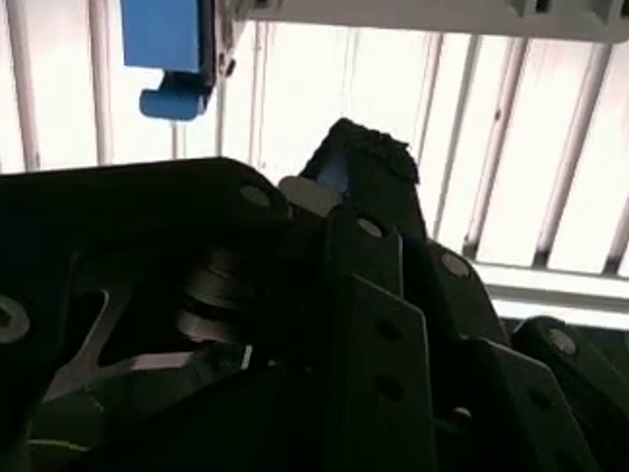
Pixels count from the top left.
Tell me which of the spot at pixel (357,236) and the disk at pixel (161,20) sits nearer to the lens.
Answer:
the spot at pixel (357,236)
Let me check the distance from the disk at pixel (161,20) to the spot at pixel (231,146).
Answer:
around 19.9 cm
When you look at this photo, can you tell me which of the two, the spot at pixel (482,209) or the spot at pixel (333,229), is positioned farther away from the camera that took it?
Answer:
the spot at pixel (482,209)
